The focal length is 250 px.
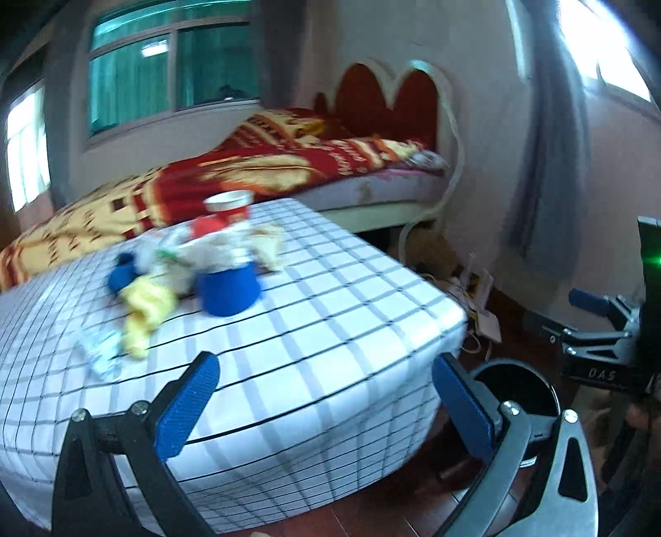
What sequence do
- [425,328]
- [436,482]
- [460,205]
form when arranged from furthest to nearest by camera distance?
[460,205] → [436,482] → [425,328]

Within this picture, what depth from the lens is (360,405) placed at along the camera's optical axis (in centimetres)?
19.6

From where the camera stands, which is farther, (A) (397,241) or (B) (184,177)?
(A) (397,241)

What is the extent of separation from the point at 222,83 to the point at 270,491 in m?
2.48

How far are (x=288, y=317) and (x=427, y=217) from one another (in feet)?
3.17

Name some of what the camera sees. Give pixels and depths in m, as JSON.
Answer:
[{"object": "checked tablecloth", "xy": [330, 330], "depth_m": 0.230}, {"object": "blue cup", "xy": [228, 289], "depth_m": 0.241}, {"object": "red-and-white cup", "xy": [227, 206], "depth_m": 0.360}, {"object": "yellow wrapper", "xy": [144, 313], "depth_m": 0.210}]

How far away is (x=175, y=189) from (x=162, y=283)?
423 mm

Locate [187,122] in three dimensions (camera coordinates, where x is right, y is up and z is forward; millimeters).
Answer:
(-1060, 1248, 1482)

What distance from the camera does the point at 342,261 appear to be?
34.0cm

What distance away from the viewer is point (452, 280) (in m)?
1.02

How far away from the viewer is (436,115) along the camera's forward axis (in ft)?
2.71

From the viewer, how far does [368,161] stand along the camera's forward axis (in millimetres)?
751

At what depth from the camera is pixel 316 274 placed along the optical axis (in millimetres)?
316

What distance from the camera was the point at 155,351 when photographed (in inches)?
8.22

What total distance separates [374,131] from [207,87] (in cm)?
150.9

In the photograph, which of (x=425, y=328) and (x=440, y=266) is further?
(x=440, y=266)

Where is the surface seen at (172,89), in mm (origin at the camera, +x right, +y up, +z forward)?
(-1193, 1535, 1299)

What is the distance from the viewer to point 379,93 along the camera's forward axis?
3.529 feet
